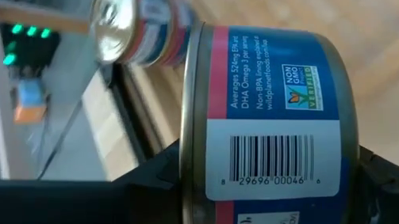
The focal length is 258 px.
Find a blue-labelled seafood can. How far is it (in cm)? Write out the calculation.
Position in the image: (269, 101)
Edge pixels: (183, 125), (356, 125)
Apparent span = 356 - 183 = 173 px
Physical span ≈ 4.7 cm
Depth = focal length · physical span / apparent span = 258 · 4.7 / 173 = 7.0 cm
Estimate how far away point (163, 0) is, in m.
0.24
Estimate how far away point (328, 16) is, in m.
0.20
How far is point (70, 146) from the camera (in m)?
2.53
